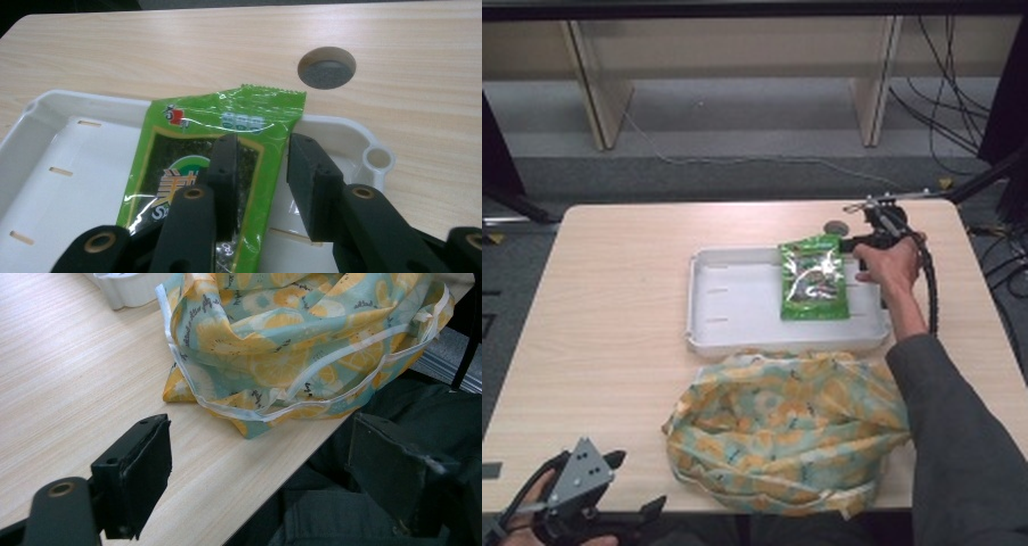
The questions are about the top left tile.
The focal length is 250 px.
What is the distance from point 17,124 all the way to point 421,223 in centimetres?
35.1

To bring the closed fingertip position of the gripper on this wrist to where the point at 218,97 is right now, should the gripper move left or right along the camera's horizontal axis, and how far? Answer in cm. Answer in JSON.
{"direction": "left", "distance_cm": 2.5}

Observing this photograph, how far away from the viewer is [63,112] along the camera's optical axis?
0.869 ft

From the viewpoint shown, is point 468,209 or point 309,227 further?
point 468,209

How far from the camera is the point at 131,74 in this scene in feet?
0.980

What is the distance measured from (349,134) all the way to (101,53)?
331 millimetres

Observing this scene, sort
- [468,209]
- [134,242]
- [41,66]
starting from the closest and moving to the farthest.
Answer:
[134,242]
[468,209]
[41,66]

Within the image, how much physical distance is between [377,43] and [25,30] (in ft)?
1.754

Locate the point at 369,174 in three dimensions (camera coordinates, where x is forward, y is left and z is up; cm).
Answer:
(14.4, -7.6, -2.2)

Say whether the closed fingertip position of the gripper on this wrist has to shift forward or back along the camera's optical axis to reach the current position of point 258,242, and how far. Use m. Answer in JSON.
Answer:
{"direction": "forward", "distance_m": 0.035}

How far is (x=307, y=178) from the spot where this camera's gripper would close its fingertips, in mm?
37

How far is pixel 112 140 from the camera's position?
0.819 feet

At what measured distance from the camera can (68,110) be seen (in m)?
0.265

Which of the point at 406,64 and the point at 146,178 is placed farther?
the point at 406,64

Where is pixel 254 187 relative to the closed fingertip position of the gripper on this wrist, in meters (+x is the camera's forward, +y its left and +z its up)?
(0.046, 0.000, -0.026)

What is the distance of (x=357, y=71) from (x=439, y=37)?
81 mm

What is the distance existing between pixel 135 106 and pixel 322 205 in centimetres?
18.8

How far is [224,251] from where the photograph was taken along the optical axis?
0.151 m

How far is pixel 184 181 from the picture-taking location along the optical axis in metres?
0.174

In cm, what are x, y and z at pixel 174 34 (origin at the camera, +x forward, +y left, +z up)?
(31.7, 8.5, 13.1)

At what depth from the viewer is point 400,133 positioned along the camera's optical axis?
0.192m

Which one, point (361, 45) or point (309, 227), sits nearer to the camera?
point (309, 227)

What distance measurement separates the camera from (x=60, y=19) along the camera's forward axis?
40.9cm

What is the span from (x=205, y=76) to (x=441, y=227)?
0.235m

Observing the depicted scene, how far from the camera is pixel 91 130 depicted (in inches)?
10.34

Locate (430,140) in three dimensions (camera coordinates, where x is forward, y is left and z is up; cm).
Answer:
(18.4, -14.3, -0.3)

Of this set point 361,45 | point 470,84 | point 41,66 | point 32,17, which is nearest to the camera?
point 470,84
